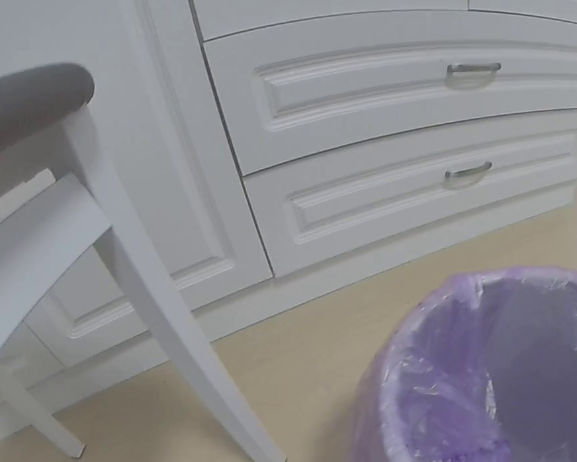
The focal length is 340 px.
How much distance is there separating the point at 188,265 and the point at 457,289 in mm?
417

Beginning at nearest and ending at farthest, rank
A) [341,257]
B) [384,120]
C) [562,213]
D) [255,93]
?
1. [255,93]
2. [384,120]
3. [341,257]
4. [562,213]

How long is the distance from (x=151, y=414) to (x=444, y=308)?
0.51m

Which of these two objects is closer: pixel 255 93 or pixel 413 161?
pixel 255 93

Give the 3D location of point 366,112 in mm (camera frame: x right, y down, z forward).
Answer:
(109, -181, 514)

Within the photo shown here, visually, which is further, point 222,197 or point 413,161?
point 413,161

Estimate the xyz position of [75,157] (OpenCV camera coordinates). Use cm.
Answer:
(-11.8, -4.6, 18.6)

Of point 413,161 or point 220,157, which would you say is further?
point 413,161

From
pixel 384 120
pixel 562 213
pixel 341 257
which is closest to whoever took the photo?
pixel 384 120

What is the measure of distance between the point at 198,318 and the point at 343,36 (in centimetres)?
48.5

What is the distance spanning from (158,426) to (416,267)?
0.55 m

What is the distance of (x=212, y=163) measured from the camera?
489mm

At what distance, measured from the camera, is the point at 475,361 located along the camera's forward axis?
8.50 inches

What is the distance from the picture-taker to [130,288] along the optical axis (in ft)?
0.74

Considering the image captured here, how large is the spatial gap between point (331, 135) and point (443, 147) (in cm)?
20.7

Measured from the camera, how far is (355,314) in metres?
0.58

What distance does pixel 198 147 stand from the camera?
47.7cm

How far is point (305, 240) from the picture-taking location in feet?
1.89

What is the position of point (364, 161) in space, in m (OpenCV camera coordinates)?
(0.117, -0.113, 0.549)

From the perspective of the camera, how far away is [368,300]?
603 mm

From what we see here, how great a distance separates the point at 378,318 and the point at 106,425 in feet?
1.68

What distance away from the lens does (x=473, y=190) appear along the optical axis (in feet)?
2.07

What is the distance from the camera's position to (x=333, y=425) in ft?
1.31
